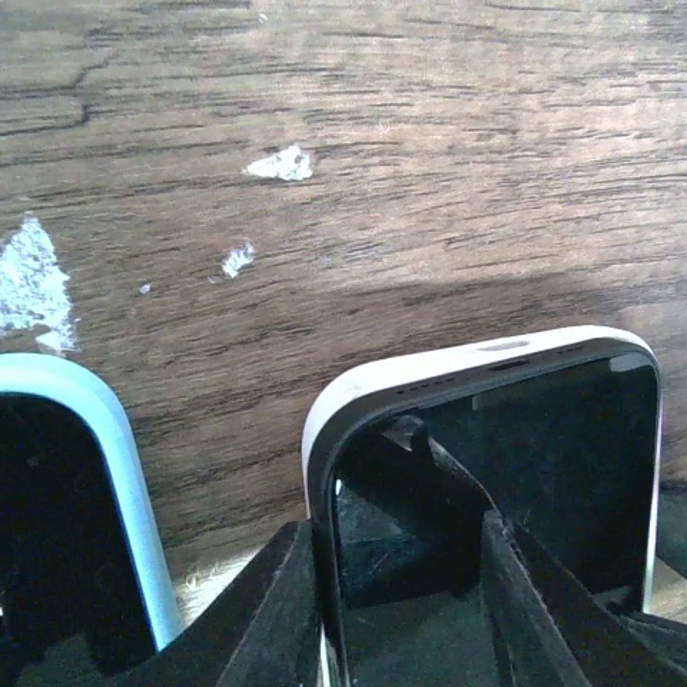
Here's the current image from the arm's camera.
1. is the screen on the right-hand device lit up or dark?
it's dark, with just some reflections on it.
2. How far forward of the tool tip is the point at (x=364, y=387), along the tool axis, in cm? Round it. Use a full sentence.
For the fingertips to be even with the point at (x=364, y=387), the arm must advance 1cm.
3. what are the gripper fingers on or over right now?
they're over the white-edged device on the right, though it's not clear if they're actually gripping it.
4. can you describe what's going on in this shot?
two rounded devices that look like phones lie on a worn, brown wood-grain surface, one with a light blue edge on the left and one with a white edge on the right. dark gripper fingers reach in from the bottom, over the white-edged one. there are a few pale scuffed patches on the wood too.
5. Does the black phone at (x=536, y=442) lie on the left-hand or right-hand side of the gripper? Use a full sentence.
The lateral correction needed for the black phone at (x=536, y=442) is to the right.
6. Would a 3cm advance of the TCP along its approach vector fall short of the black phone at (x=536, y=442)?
No.
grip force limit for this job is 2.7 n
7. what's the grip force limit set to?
2.7 n
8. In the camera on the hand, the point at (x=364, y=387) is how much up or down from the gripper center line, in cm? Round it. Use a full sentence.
The up/down offset of the point at (x=364, y=387) from the tool axis, in the gripper's frame, is 3cm up.
